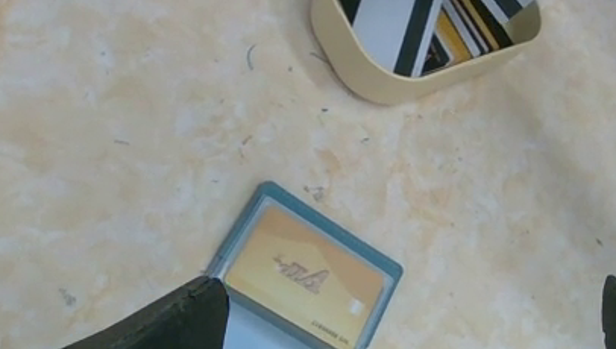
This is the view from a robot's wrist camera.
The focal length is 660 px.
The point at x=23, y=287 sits 34.0 centimeters from the camera.
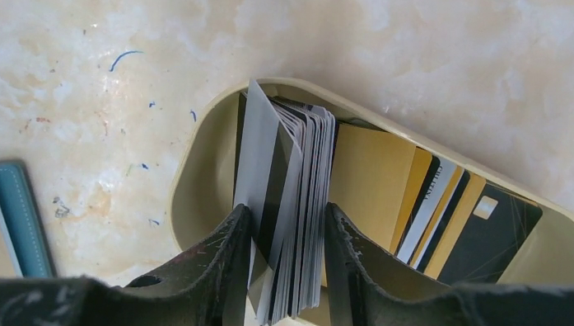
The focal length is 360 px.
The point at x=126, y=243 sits 21.8 centimeters from the camera.
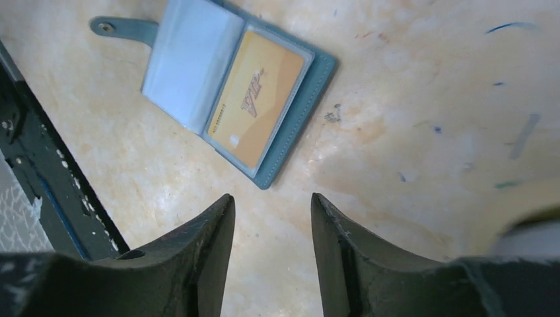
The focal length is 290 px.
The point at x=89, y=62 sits 30.5 centimeters from the camera.
